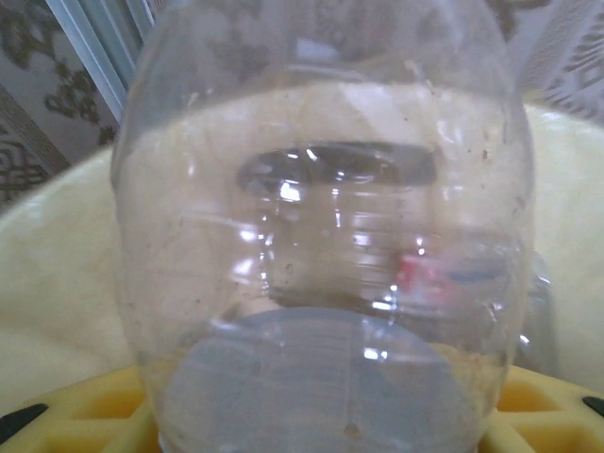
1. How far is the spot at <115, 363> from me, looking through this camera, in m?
Maybe 0.16 metres.
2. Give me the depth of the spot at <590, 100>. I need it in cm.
Depth: 21 centimetres.
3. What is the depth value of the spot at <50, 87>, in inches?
Looks like 9 inches.
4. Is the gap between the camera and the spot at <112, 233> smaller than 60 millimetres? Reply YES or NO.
NO
